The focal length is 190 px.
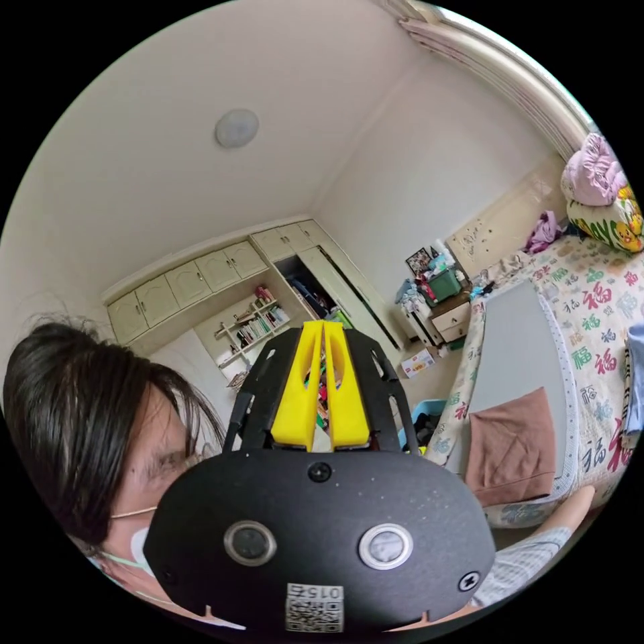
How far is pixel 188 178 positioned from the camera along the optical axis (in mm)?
1174

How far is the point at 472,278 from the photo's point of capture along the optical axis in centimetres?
171.8

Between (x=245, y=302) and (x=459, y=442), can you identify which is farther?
(x=245, y=302)

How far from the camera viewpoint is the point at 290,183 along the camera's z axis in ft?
6.847

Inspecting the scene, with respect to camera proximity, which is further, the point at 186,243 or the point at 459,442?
the point at 186,243

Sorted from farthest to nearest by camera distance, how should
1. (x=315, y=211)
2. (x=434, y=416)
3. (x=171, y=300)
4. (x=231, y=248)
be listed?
(x=315, y=211)
(x=231, y=248)
(x=171, y=300)
(x=434, y=416)

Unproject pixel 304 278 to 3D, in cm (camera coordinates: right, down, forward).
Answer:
(-23.5, -68.4, 268.1)

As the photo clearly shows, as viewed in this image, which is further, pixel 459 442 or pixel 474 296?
pixel 474 296

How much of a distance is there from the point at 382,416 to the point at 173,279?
98.93 inches

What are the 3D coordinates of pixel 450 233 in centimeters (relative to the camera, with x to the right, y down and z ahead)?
(154.0, -108.9, 177.1)

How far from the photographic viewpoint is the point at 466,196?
1426 mm

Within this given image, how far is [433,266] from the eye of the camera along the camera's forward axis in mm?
1913

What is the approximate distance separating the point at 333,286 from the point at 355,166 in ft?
5.994

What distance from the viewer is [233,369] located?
2241 mm

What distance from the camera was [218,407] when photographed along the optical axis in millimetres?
1976

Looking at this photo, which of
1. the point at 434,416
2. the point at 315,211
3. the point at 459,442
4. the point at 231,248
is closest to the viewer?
the point at 459,442

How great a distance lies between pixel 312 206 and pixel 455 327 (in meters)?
2.831

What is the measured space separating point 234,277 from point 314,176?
1803 mm

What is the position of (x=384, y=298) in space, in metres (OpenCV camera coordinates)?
(1.005, -0.417, 2.869)

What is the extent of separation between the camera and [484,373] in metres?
0.717

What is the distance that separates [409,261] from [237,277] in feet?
7.435

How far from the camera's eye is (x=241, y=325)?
7.905ft

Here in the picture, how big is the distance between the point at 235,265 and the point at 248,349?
3.595ft
